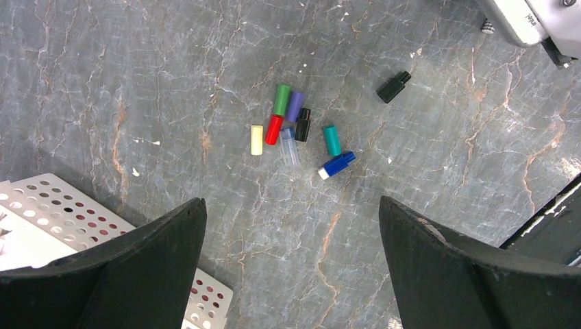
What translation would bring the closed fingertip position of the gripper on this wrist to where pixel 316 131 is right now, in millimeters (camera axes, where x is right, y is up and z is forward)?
(25, 54, 163)

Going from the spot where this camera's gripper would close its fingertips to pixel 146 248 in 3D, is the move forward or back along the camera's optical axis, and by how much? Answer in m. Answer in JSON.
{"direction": "back", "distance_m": 0.061}

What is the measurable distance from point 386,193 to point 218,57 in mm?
228

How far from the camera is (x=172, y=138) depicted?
32.9 centimetres

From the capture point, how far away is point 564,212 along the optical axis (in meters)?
0.311

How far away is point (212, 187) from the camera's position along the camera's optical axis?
34.0cm

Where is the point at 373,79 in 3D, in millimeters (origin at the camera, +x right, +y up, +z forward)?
(78, 85, 294)

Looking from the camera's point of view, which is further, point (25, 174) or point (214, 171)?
point (25, 174)

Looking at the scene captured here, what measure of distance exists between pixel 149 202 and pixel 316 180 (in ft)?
0.663

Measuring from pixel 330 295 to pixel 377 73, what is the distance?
0.264 m

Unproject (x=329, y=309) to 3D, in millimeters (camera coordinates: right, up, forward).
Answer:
(43, -180, 369)

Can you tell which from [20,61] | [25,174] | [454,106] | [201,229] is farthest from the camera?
[25,174]

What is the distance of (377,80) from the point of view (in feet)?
0.962

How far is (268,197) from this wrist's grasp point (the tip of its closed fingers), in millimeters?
190

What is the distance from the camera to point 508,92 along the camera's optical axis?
285mm

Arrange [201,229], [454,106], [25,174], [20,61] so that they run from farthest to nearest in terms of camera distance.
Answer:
[25,174]
[20,61]
[454,106]
[201,229]

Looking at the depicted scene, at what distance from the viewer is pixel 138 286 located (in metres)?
0.084

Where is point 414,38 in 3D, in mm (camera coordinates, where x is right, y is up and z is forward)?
(114, 121, 280)

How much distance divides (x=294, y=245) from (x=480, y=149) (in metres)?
0.225

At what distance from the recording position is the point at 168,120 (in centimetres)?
32.4

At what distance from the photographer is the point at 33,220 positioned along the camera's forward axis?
28.2cm

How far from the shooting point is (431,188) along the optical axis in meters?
0.317

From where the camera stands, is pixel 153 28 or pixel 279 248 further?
pixel 279 248

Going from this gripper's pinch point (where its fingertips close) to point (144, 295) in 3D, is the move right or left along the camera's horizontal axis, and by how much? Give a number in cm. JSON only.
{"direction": "left", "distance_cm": 4.3}

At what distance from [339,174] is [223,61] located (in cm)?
17.0

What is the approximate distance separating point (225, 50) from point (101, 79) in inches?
5.66
